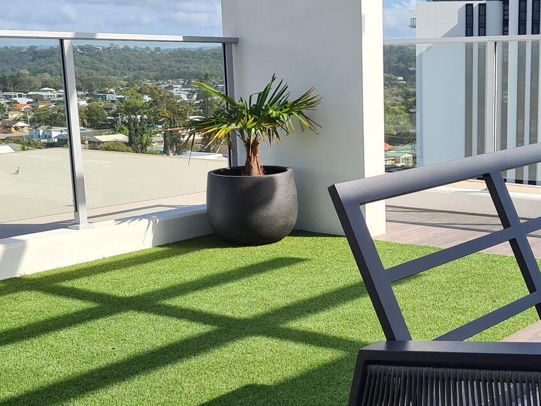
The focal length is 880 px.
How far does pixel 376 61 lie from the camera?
548 cm

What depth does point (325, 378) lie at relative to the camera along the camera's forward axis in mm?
2969

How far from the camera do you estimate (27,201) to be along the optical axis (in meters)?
5.10

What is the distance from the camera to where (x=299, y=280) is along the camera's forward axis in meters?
4.42

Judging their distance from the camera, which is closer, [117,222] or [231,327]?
[231,327]

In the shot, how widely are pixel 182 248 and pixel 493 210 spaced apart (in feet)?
7.45

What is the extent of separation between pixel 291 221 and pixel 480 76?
1941mm

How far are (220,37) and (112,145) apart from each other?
1.11 m

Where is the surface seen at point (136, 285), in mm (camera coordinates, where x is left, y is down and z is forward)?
(655, 413, 4497)

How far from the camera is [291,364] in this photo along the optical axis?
315 centimetres

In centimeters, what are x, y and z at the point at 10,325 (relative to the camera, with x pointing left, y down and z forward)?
(107, 52, 385)

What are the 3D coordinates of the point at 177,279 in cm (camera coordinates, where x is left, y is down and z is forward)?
(47, 39, 458)

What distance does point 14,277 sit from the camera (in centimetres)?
483

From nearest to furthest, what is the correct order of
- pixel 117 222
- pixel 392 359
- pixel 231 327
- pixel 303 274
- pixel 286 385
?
pixel 392 359, pixel 286 385, pixel 231 327, pixel 303 274, pixel 117 222

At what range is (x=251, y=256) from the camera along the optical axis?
5.07 metres

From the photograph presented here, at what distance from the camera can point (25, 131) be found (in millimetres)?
5056

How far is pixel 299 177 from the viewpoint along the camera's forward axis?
19.2 feet

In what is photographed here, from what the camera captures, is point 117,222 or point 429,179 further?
point 117,222

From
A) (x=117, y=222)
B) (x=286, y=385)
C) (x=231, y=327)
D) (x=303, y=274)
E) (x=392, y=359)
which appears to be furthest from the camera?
(x=117, y=222)

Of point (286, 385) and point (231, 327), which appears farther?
point (231, 327)

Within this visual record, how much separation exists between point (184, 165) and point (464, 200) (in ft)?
6.67

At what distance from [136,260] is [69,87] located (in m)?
1.03

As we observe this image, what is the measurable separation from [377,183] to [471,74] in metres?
4.91
